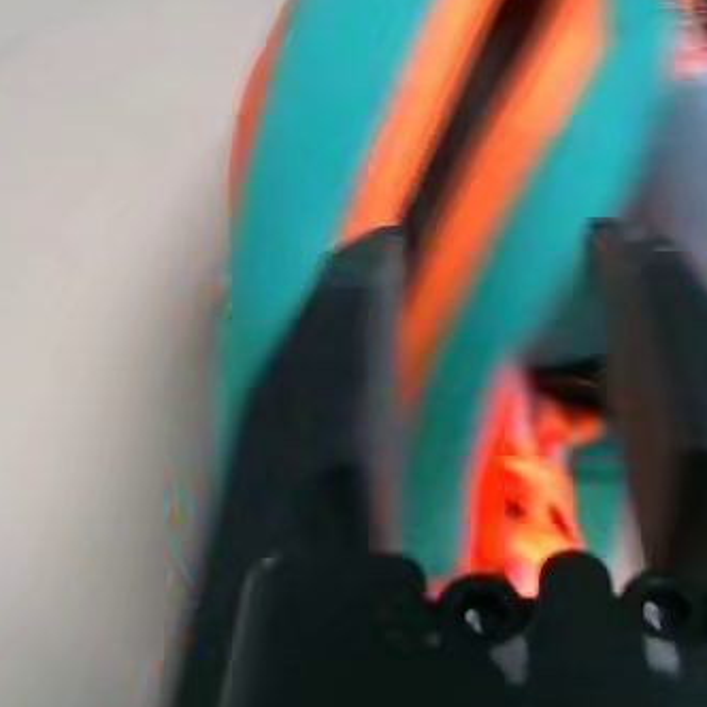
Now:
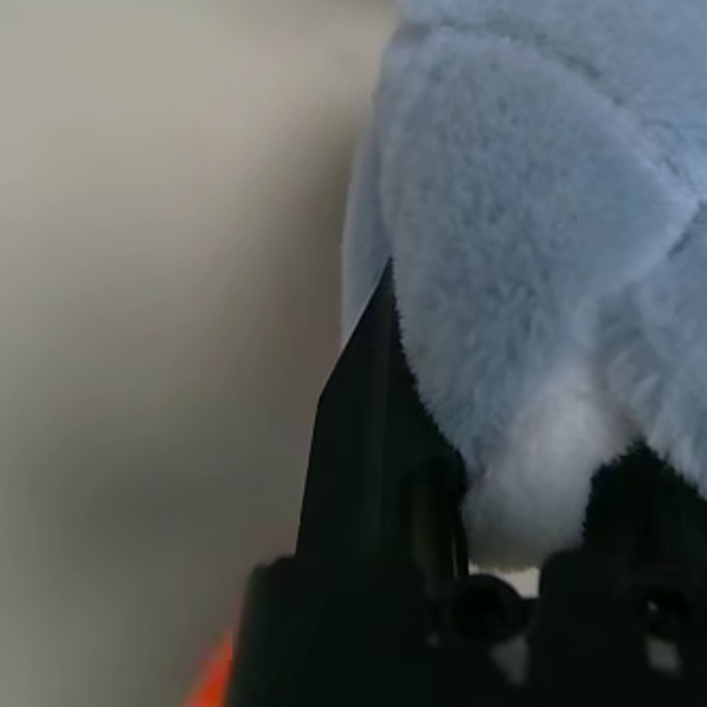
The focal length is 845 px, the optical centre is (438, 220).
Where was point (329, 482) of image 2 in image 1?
on the gripper
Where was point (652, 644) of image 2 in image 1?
on the gripper
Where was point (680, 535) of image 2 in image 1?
on the gripper
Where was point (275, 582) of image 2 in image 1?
on the gripper
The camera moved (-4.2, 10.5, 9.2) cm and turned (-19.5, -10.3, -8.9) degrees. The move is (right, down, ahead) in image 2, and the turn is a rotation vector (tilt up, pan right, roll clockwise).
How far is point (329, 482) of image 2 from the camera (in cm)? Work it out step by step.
In image 1: it moves with the camera, so can't triangulate
Estimated depth ≈ 8.1 cm
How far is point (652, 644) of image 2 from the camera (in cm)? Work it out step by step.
In image 1: it moves with the camera, so can't triangulate
Estimated depth ≈ 5.7 cm
